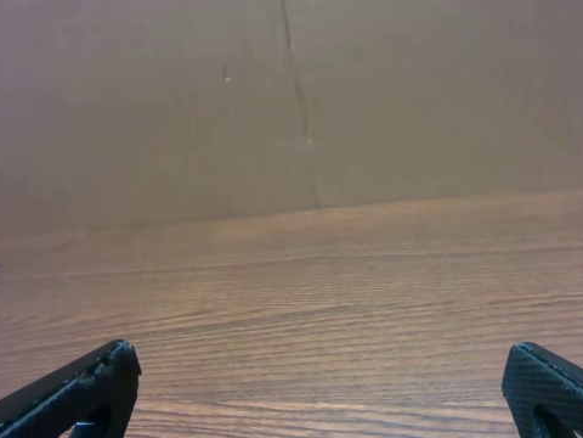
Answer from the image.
Could you tell me how far apart the point at column 244, row 393 and the point at column 561, row 419 really are?
Options: 29.6 cm | 53.8 cm | 97.8 cm | 16.3 cm

29.6 cm

Could you tell me how far apart the point at column 390, row 29 and the point at column 527, row 211 really are?
Options: 15.6 cm | 21.9 cm | 30.6 cm

30.6 cm

Could you tell me how far apart the point at column 122, row 80 and the point at column 312, row 397 really are?
Options: 27.8 cm | 103.7 cm | 53.7 cm

53.7 cm

